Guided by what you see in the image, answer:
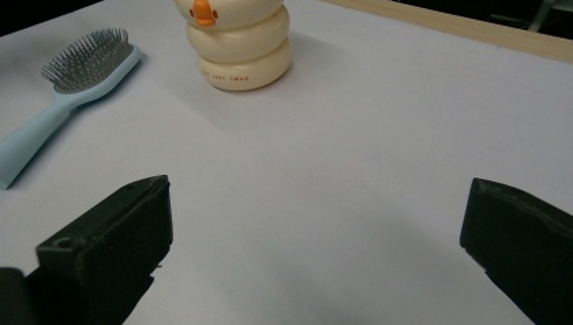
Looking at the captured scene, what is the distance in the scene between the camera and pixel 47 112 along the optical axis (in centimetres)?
29.1

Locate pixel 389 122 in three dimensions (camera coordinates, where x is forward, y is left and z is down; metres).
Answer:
(0.257, -0.089, -0.035)

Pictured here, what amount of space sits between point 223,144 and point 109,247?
0.676 ft

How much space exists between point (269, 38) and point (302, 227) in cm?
17.3

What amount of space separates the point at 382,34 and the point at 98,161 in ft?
1.101

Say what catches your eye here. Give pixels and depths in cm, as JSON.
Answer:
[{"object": "hairbrush", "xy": [70, 92], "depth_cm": 31.0}, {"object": "cream holder", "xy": [238, 40], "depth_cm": 26.0}]

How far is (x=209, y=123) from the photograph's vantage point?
0.283 metres

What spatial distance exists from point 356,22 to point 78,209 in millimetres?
369

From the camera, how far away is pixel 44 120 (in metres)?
0.285

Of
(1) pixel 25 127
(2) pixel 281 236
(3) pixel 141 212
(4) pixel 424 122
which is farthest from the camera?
(1) pixel 25 127

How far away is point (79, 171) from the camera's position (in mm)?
261

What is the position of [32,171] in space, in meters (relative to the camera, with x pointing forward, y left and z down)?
(0.268, 0.232, 0.008)

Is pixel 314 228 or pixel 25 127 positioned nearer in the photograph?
pixel 314 228

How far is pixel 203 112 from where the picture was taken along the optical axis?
11.58 inches

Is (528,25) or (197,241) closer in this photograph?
(197,241)

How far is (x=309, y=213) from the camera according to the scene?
20.7 centimetres

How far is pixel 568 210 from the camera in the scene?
0.610 feet

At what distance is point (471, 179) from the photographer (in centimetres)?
21.0
